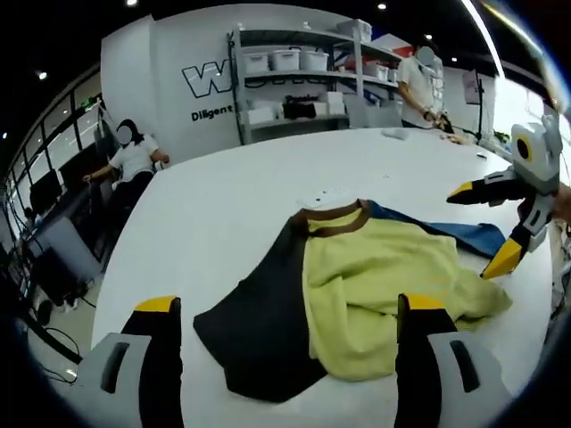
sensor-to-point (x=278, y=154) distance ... 0.65 meters
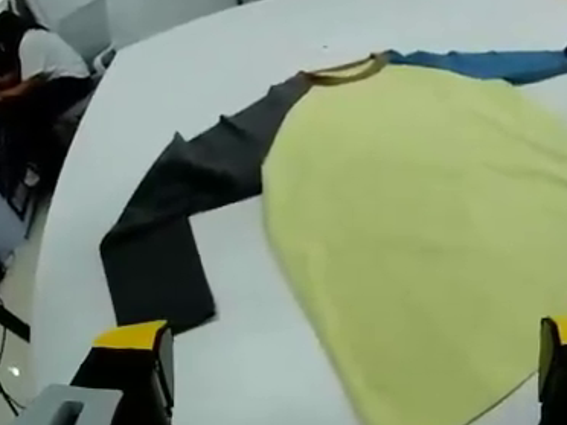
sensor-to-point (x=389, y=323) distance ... 0.19 meters
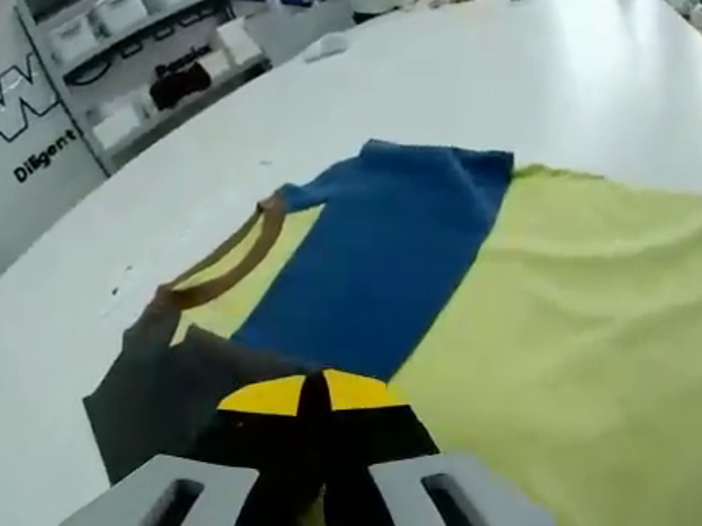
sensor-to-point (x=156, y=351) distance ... 0.21 meters
